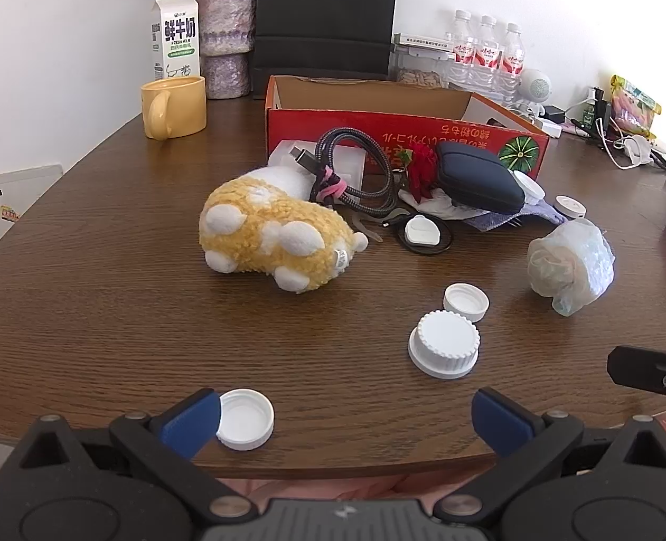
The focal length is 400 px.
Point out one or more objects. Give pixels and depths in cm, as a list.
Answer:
- ribbed white lid (444, 344): 20.3 cm
- smaller open cap (467, 302): 24.2 cm
- yellow mug (174, 107): 47.6 cm
- yellow plush toy (273, 235): 23.0 cm
- small white cap (245, 418): 17.0 cm
- milk carton (176, 43): 57.9 cm

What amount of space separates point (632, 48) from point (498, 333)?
1048mm

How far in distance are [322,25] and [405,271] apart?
58.3 cm

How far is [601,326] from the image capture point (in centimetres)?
24.5

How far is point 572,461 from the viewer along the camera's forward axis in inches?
2.92

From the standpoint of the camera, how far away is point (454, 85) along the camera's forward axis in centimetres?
71.1

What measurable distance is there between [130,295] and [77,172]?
29.5 centimetres

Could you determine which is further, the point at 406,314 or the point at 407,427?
the point at 406,314

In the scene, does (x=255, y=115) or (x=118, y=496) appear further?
(x=255, y=115)

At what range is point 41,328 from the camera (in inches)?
8.30

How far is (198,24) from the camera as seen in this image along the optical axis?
1.980 ft

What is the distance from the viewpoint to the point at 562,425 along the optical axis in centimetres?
8.0

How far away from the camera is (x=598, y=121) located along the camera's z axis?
0.764m

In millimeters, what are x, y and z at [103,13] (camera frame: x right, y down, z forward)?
(-527, -596, 643)

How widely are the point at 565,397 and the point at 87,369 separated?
27.9 centimetres

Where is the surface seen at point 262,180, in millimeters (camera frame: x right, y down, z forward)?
(-50, -64, 273)

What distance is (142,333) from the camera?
21.7 cm

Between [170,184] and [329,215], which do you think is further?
[170,184]
